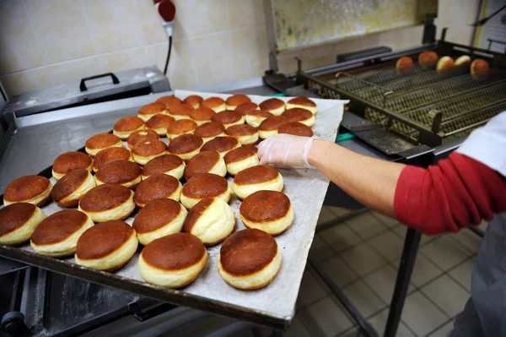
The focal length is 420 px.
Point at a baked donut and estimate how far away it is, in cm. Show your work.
Position in the image: (173, 260)
Endpoints: (139, 269), (207, 251)
Size in the image = sqrt((207 - 139)**2 + (269 - 251)**2) = 70 px
Real size ~ 9.5 cm
Distance from the camera = focal length * real size / size in the image = 420 * 9.5 / 70 = 57.0 cm
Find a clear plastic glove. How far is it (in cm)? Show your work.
Position in the image: (286, 150)
Endpoints: (258, 152), (310, 148)
Size in the image = sqrt((310 - 258)**2 + (152 - 148)**2) = 52 px
Real size ~ 9.2 cm
Distance from the camera = focal length * real size / size in the image = 420 * 9.2 / 52 = 74.3 cm
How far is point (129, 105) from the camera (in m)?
1.066
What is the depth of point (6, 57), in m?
1.099
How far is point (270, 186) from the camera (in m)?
0.706
